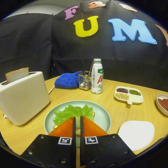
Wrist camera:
required jaw opening for the bottle at (96,75): 6 centimetres
the divided dish at (129,95) z-depth: 35 centimetres
farthest of the bottle at (96,75) and the white toaster at (23,100): the bottle
